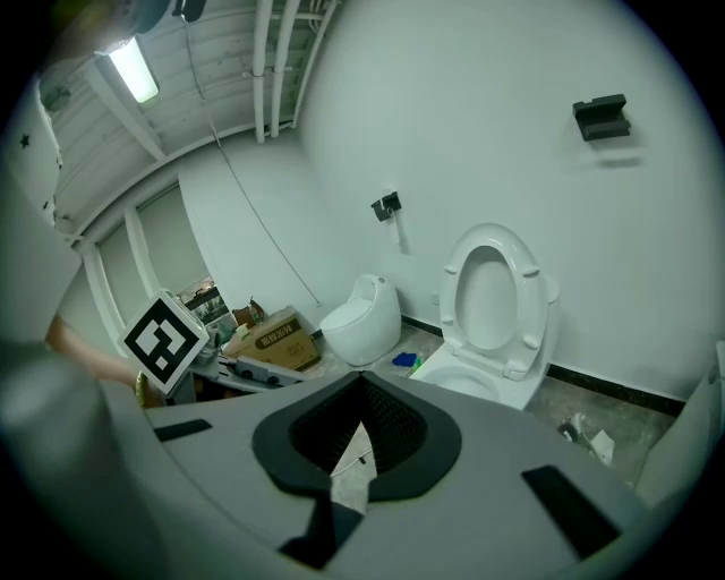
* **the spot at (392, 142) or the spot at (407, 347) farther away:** the spot at (407, 347)
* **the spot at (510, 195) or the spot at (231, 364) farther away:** the spot at (510, 195)
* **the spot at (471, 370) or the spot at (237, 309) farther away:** the spot at (237, 309)
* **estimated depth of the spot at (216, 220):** 1.483 metres
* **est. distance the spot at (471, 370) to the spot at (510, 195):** 0.676 metres
